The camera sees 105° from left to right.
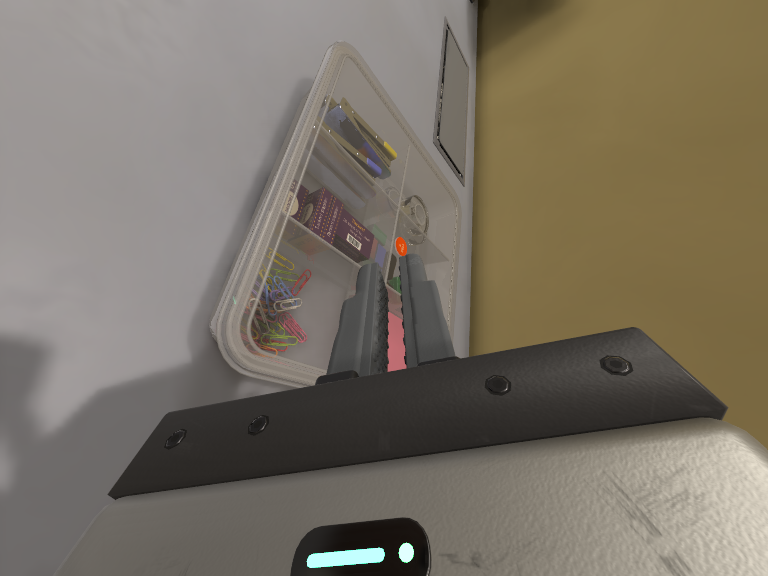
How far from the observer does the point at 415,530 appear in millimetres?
40

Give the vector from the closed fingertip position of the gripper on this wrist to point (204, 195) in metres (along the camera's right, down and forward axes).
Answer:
(-0.137, -0.062, 0.066)

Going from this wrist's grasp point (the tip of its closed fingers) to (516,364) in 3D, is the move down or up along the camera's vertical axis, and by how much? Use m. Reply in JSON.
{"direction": "down", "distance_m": 0.021}

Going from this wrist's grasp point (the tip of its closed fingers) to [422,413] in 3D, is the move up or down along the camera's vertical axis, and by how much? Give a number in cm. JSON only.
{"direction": "down", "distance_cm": 3.0}

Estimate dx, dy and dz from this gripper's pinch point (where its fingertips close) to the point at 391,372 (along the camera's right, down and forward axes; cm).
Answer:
(-0.3, 2.5, -8.6)

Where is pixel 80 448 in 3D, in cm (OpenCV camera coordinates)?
(-15.7, 8.3, 15.4)

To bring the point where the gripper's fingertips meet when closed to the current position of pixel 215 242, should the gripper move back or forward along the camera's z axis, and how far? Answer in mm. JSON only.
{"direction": "forward", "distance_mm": 68}

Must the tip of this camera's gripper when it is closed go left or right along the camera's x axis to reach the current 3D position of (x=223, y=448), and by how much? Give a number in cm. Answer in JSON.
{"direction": "left", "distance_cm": 3.8}

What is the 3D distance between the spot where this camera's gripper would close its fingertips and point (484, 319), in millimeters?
449

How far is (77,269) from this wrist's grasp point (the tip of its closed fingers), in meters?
0.172

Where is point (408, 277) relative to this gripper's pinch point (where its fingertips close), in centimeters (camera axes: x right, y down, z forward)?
(0.6, 0.2, -2.6)

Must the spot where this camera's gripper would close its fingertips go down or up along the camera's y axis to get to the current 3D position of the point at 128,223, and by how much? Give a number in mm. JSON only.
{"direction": "up", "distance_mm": 33}

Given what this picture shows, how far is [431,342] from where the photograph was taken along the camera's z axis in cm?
8.9

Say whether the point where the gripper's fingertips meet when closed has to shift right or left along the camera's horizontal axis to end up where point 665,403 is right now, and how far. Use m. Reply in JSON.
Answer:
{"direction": "right", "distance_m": 0.039}

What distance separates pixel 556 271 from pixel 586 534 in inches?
21.61

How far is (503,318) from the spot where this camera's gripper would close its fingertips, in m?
0.441

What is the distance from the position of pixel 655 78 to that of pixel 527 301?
18.00 inches

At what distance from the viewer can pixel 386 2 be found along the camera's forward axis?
47.9 cm

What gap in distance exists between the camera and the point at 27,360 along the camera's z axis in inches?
5.67

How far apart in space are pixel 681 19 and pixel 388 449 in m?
0.889
